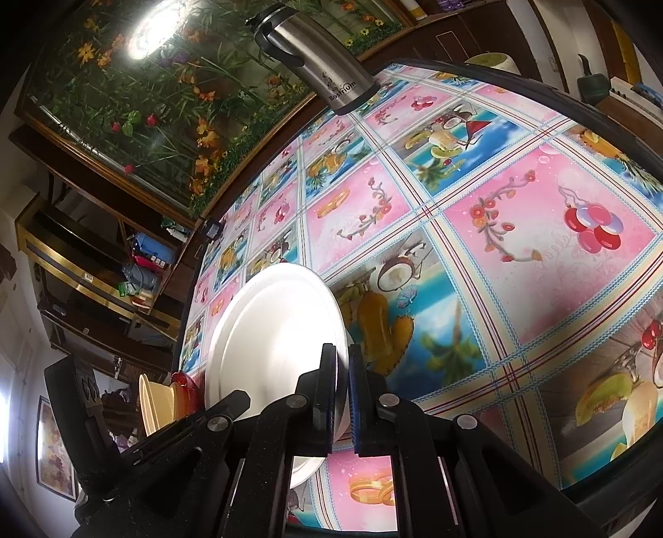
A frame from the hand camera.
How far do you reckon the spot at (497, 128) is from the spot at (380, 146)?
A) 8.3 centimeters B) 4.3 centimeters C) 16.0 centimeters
C)
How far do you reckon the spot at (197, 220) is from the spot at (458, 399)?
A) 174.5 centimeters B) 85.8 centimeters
A)
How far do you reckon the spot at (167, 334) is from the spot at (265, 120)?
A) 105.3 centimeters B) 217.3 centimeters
B)
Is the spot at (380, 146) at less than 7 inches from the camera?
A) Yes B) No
B)
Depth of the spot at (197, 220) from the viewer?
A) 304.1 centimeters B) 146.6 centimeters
B)
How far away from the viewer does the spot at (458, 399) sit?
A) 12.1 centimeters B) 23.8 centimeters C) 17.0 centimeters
A)
